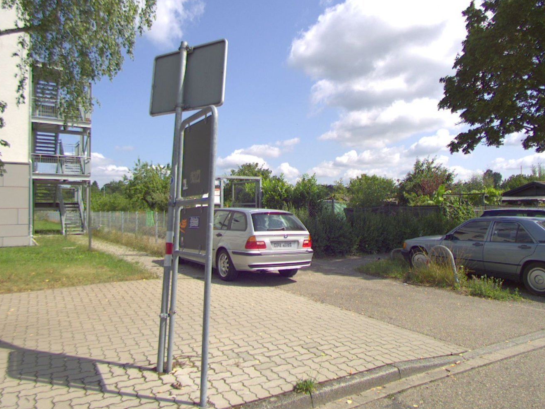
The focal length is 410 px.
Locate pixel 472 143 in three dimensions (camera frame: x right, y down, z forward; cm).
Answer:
(708, -207, 1473)

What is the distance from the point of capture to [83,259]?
1055 centimetres

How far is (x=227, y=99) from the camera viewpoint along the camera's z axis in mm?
3616

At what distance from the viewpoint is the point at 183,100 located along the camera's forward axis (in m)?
3.74

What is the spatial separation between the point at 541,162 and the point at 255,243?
235ft

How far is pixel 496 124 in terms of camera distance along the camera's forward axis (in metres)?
14.9

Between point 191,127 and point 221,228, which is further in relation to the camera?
point 221,228

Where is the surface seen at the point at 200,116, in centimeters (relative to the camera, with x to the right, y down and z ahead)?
(-61, -71, 339)

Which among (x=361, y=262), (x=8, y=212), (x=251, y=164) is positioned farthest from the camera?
(x=251, y=164)

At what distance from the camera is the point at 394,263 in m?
9.84

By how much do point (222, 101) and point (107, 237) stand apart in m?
16.9

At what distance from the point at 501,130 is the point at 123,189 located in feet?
93.4

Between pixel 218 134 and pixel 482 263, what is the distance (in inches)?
288

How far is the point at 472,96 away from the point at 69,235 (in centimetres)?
1695

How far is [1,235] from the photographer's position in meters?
14.9

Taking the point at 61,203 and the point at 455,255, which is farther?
the point at 61,203

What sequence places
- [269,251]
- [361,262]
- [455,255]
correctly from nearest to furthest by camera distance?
1. [269,251]
2. [455,255]
3. [361,262]

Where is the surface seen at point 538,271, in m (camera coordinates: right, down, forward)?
(4.79, 1.16, 7.57)

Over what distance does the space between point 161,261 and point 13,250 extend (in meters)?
5.88

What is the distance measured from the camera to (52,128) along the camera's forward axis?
22.3m

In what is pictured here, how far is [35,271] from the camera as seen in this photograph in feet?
28.1

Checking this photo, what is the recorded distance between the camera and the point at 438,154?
32.0 m

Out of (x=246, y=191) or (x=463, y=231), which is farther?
(x=246, y=191)
